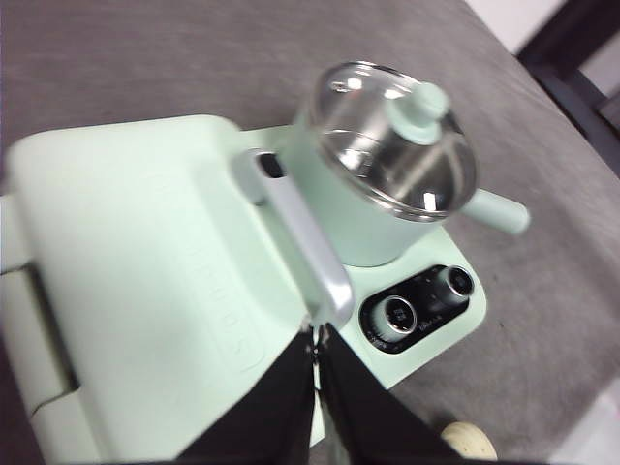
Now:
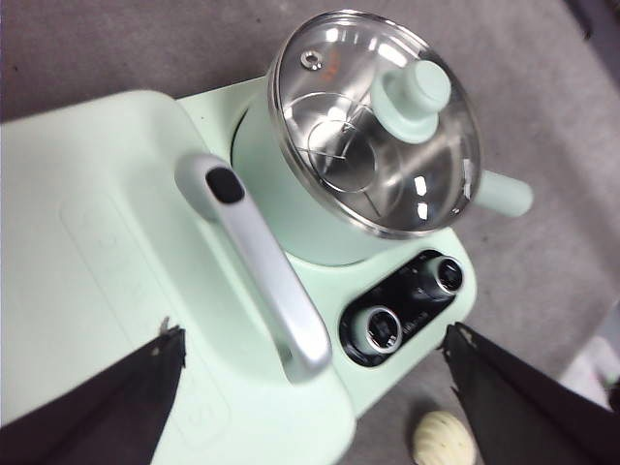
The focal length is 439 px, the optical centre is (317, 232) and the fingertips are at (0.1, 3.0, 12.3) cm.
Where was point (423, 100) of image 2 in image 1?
[426, 107]
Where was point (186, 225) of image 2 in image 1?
[237, 207]
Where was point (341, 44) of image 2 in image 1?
[359, 89]
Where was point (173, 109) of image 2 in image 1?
[230, 128]
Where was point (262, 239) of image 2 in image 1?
[300, 208]
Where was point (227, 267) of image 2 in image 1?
[267, 241]
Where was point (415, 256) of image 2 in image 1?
[428, 268]
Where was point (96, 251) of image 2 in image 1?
[169, 212]
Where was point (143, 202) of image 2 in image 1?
[206, 187]
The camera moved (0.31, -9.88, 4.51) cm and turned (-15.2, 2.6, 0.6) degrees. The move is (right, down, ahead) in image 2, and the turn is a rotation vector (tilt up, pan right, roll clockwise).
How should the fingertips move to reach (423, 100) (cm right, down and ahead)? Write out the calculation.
In image 1: (426, 107)
Lens distortion: small
With the camera's turn undone = (426, 107) rotated by (15.2, -2.6, -0.6) degrees = (415, -32)
Parallax in y = -32 - 100 = -132 px
Pixels from centre = -32 - 232 = -264 px
Depth = (focal length * move down - pixels from centre * move ahead) / parallax = (439 * (-9.88) - (-264) * 4.51) / (-132) = (-4337.32 - (-1190.64)) / (-132) = -3146.68 / (-132) = 23.8 cm
Right of the camera = (x - centre x) * depth / focal length = (423 - 317) * 23.8 / 439 = 5.7 cm
Down from the camera = (y - centre y) * depth / focal length = (100 - 232) * 23.8 / 439 = -7.2 cm
Offset = (right, down, depth) - fingertips = (5.7, -7.2, 23.8) - (0.1, 3.0, 12.3) = (5.6, -10.2, 11.5) cm
If I closed now, would that point be between the fingertips? no
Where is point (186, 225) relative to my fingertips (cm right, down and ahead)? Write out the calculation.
In image 1: (237, 207)
Lens distortion: small
With the camera's turn undone = (237, 207) rotated by (15.2, -2.6, -0.6) degrees = (210, 86)
Parallax in y = 86 - 225 = -139 px
Pixels from centre = 86 - 232 = -146 px
Depth = (focal length * move down - pixels from centre * move ahead) / parallax = (439 * (-9.88) - (-146) * 4.51) / (-139) = (-4337.32 - (-658.46)) / (-139) = -3678.86 / (-139) = 26.5 cm
Right of the camera = (x - centre x) * depth / focal length = (186 - 317) * 26.5 / 439 = -7.9 cm
Down from the camera = (y - centre y) * depth / focal length = (225 - 232) * 26.5 / 439 = -0.4 cm
Offset = (right, down, depth) - fingertips = (-7.9, -0.4, 26.5) - (0.1, 3.0, 12.3) = (-8.0, -3.4, 14.2) cm
If I closed now, would that point be between the fingertips? no
